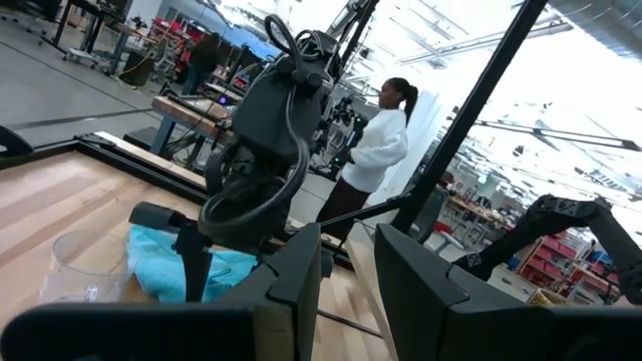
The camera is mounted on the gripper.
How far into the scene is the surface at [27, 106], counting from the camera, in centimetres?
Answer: 286.9 cm
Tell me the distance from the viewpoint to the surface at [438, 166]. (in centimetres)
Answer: 76.2 cm
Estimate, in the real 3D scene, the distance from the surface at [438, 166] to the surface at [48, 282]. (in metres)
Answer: 0.714 m
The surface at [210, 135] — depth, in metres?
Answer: 1.753 m
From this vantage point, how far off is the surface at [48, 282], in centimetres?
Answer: 30.8 cm
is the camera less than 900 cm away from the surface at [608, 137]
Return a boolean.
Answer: true
